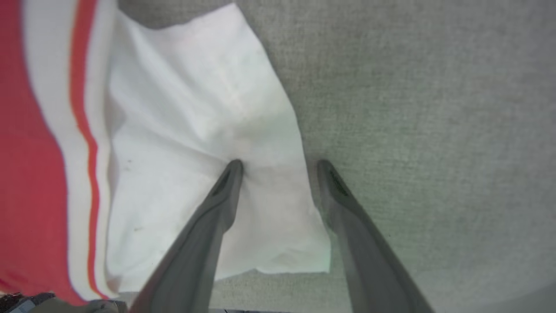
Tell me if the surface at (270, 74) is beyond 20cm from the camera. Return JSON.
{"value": false}

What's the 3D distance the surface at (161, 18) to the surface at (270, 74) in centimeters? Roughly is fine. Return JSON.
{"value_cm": 6}

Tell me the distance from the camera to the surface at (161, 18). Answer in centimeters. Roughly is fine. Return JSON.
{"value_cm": 9}

